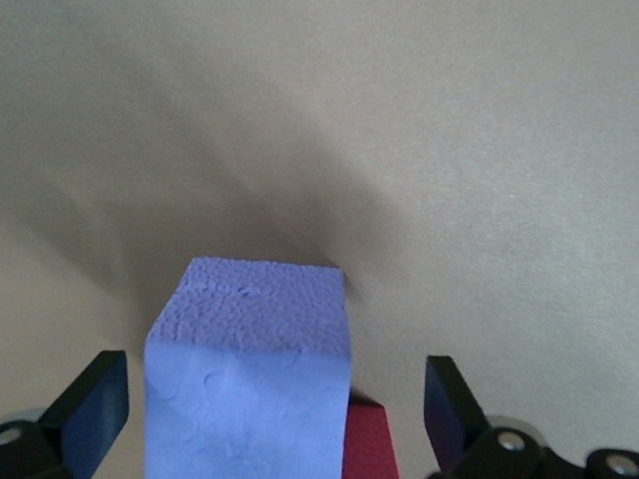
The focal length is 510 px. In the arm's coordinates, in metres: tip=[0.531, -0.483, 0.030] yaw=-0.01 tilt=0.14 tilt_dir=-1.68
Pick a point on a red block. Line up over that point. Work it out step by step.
Red block: pixel (372, 453)
Where the gripper would land: (277, 380)
Error right in the picture ≈ 0.032 m
Error up in the picture ≈ -0.037 m
Picture right, in the arm's axes = (cos(yaw), sin(yaw)) = (cos(-0.01), sin(-0.01)) = (1.000, -0.010)
Picture up, in the arm's axes = (-sin(yaw), cos(yaw)) = (0.010, 1.000)
Move = error right × picture right + error up × picture up = 0.032 × (1.000, -0.010) + (-0.037) × (0.010, 1.000) = (0.032, -0.037) m
New position = tip + move = (0.531, -0.483) + (0.032, -0.037) = (0.563, -0.520) m
Distance to move = √(0.032² + (-0.037)²) = 0.049 m
Lined up before the move (within 0.02 m)? 0.049 ≥ 0.02, so no
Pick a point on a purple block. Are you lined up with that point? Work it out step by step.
Purple block: pixel (254, 381)
Where the gripper would land: (277, 380)
Error right in the picture ≈ -0.004 m
Error up in the picture ≈ 0.015 m
Picture right, in the arm's axes = (cos(yaw), sin(yaw)) = (cos(-0.01), sin(-0.01)) = (1.000, -0.010)
Picture up, in the arm's axes = (-sin(yaw), cos(yaw)) = (0.010, 1.000)
Move = error right × picture right + error up × picture up = -0.004 × (1.000, -0.010) + 0.015 × (0.010, 1.000) = (-0.004, 0.015) m
New position = tip + move = (0.531, -0.483) + (-0.004, 0.015) = (0.527, -0.468) m
Distance to move = √((-0.004)² + 0.015²) = 0.016 m
Lined up (within 0.02 m)? 0.016 < 0.02, so yes
